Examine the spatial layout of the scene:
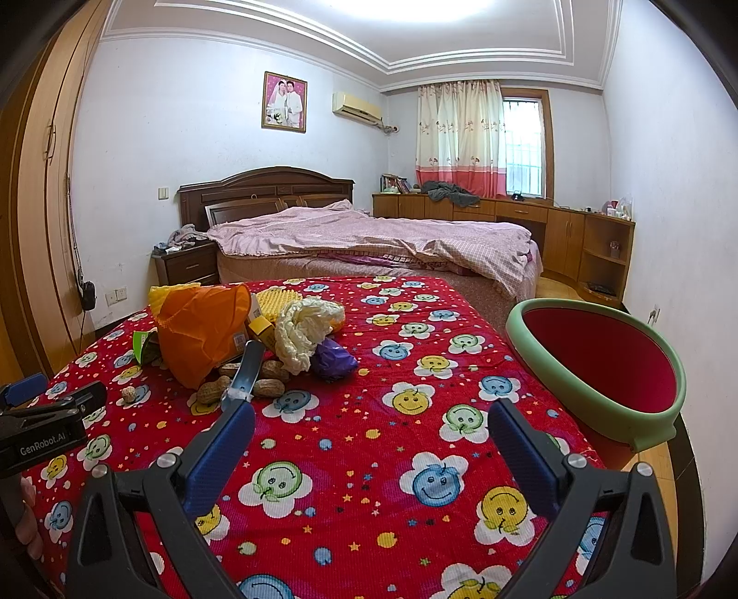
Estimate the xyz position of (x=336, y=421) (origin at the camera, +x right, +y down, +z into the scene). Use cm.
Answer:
(-2.3, 6.8, 18.1)

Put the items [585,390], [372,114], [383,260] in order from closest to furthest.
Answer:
[585,390], [383,260], [372,114]

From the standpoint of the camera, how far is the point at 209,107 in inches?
61.60

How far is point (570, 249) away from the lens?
7.552ft

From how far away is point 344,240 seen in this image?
127.9 cm

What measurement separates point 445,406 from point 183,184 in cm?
237.6

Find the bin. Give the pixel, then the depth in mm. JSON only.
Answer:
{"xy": [572, 392], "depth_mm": 173}

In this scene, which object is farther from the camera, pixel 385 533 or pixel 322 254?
pixel 322 254

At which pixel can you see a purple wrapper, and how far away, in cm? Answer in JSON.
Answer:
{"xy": [335, 360], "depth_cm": 21.5}

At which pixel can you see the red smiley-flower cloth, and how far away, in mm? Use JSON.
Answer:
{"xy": [369, 479], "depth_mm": 136}

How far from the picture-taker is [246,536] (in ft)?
0.320

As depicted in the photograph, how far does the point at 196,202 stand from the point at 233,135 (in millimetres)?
703

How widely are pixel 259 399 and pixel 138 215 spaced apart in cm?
216.4

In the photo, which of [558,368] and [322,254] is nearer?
[558,368]

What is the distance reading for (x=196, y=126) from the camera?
5.073 ft

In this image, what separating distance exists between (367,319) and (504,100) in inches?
155.49

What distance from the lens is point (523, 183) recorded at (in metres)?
2.860

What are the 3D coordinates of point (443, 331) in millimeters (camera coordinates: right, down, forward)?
(80, 13, 300)

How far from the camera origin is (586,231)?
6.557 ft

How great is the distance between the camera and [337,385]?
0.718 feet
